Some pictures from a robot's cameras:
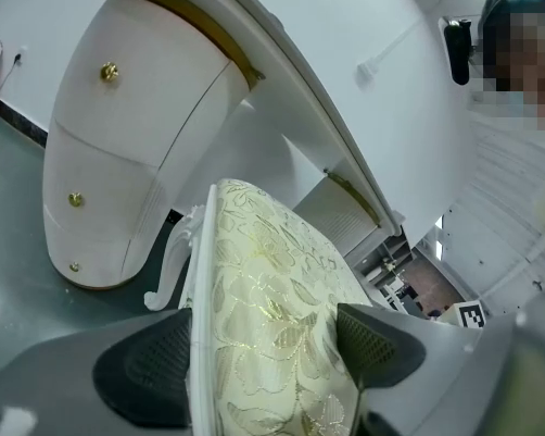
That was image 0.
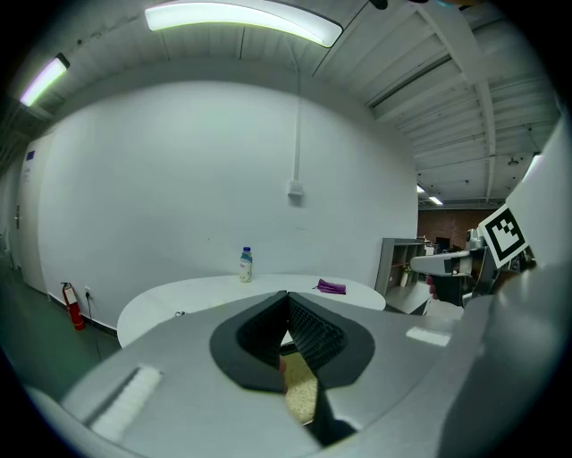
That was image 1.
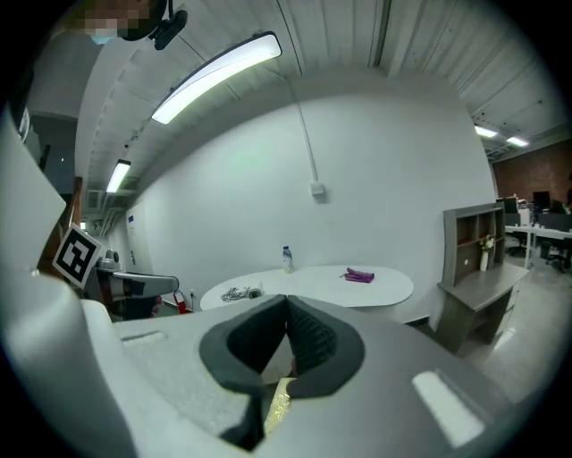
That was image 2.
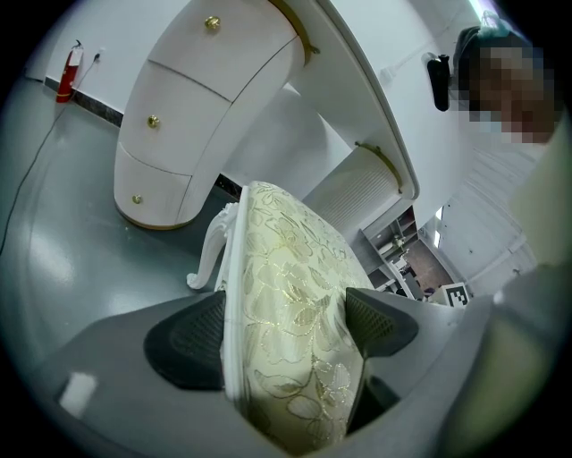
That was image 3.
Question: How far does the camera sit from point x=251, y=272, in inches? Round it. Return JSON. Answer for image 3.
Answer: {"value_in": 3}

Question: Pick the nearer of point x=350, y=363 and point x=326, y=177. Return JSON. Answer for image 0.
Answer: {"value": "point x=350, y=363"}

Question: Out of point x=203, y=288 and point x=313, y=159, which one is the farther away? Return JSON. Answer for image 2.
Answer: {"value": "point x=203, y=288"}

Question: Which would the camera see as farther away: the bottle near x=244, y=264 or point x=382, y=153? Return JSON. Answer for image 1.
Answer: {"value": "point x=382, y=153"}

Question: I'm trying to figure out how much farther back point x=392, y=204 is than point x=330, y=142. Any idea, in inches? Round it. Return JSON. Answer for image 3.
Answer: {"value_in": 16}

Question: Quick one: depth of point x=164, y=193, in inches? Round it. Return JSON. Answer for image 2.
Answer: {"value_in": 62}

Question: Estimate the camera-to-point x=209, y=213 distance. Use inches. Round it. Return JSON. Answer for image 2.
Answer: {"value_in": 51}

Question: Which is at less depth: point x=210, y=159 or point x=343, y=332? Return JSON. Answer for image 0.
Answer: {"value": "point x=343, y=332"}

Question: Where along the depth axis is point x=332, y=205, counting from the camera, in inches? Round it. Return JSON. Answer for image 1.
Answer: {"value_in": 40}

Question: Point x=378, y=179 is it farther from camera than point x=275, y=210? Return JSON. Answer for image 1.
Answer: {"value": true}

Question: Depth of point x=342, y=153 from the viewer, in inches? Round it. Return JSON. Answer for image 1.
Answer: {"value_in": 41}

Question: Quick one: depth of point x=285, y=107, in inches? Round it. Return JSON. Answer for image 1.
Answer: {"value_in": 34}

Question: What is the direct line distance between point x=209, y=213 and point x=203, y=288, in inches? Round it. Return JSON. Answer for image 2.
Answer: {"value_in": 36}

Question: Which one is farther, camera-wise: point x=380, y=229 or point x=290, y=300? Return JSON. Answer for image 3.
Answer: {"value": "point x=380, y=229"}

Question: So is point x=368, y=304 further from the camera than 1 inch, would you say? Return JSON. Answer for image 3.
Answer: {"value": true}

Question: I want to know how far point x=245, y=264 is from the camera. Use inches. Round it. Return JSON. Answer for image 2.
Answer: {"value_in": 48}

